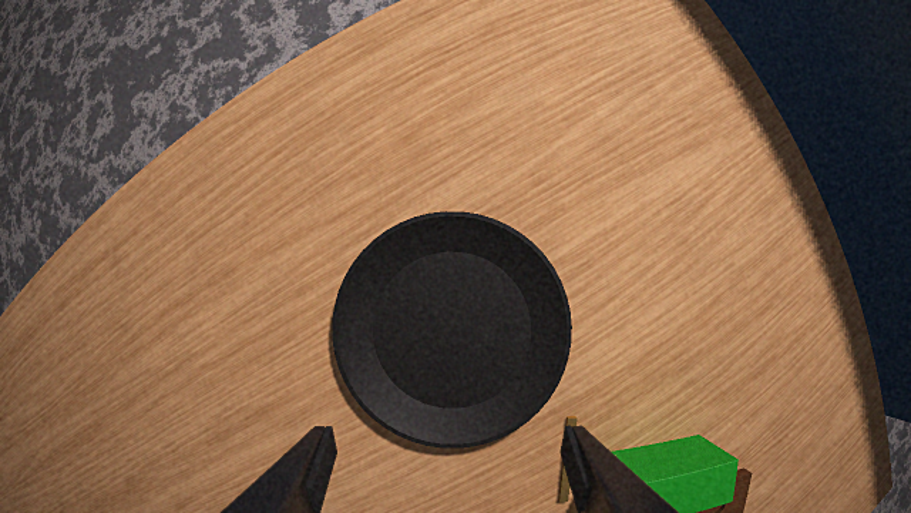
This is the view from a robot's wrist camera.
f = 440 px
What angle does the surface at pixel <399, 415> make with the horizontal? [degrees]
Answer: Around 25°.
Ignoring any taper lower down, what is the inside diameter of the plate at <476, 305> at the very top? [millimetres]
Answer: Around 225 millimeters.
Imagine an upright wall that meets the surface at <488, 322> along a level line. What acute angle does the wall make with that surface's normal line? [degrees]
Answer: Around 0°.
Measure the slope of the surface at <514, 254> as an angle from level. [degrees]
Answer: Around 25°.
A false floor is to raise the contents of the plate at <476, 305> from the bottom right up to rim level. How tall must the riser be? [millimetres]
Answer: Around 16 millimeters.
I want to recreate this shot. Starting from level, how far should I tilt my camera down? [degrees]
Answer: Around 87°.
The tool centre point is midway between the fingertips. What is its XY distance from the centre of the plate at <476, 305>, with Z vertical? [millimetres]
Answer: Around 9 millimeters.
